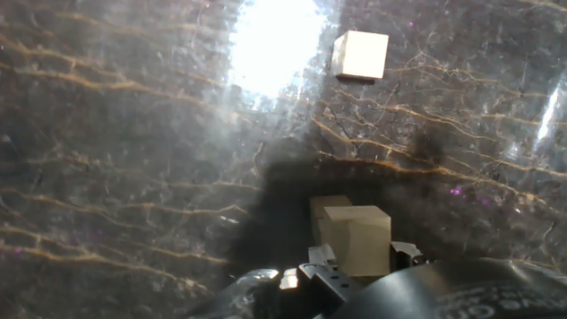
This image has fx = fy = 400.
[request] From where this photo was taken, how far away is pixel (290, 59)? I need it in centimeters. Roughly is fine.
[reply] I'd say 32 centimeters.
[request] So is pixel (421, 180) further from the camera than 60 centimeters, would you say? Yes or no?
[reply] no
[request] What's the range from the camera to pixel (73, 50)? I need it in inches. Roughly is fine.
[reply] Roughly 12 inches.
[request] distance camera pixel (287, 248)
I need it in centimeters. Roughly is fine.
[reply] Pixel (287, 248) sits about 34 centimeters away.
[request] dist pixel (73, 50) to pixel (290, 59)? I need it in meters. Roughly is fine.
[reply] My estimate is 0.17 meters.
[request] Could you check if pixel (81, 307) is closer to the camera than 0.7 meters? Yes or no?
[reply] yes
